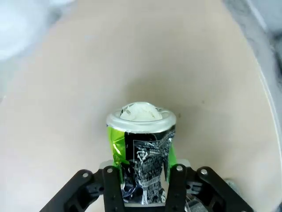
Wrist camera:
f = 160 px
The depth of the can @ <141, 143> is 11.8 cm.
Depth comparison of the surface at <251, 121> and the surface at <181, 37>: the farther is the surface at <251, 121>.
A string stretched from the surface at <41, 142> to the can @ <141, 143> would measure 18.1 cm.
